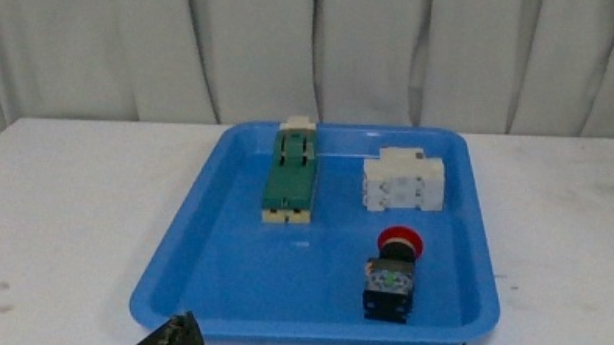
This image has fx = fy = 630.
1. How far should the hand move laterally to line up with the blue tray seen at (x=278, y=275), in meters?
left by 0.098
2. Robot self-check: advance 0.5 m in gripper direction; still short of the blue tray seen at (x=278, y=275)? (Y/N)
N
